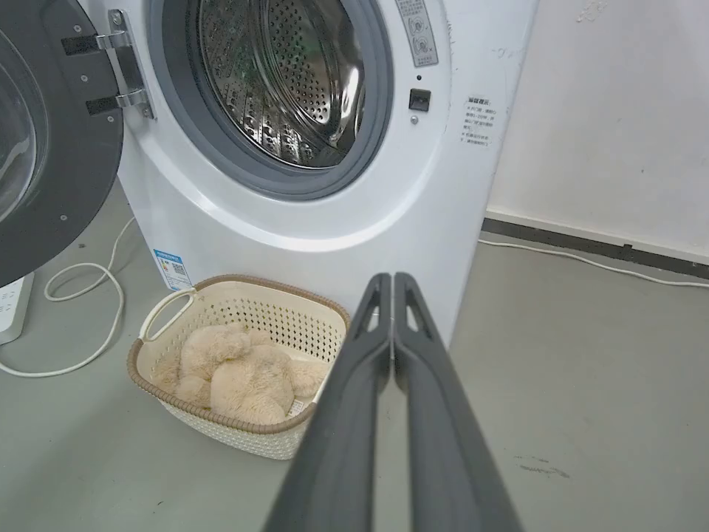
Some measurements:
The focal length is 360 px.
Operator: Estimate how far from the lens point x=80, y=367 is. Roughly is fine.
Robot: Approximately 0.71 m
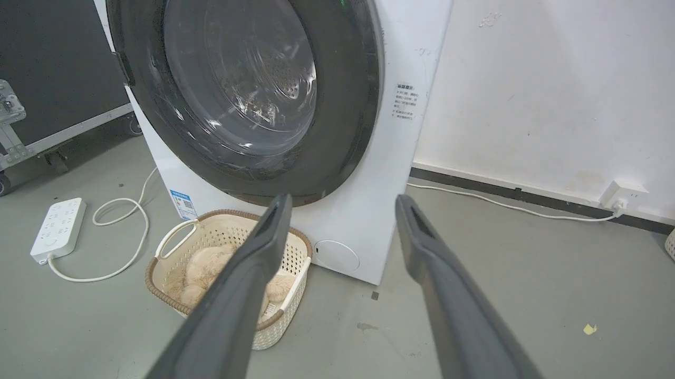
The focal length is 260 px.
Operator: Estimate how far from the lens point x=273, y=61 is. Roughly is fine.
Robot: Approximately 0.44 m
